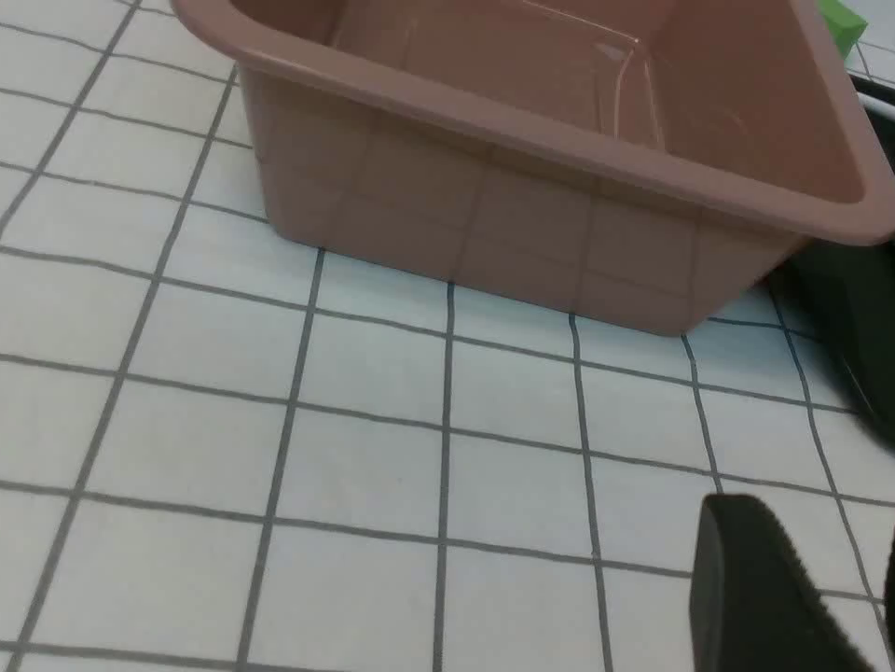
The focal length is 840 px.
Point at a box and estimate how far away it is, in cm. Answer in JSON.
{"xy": [557, 242], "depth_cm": 28.0}
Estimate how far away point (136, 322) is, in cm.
25.7
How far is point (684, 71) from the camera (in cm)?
44.4
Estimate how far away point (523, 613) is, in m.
0.231
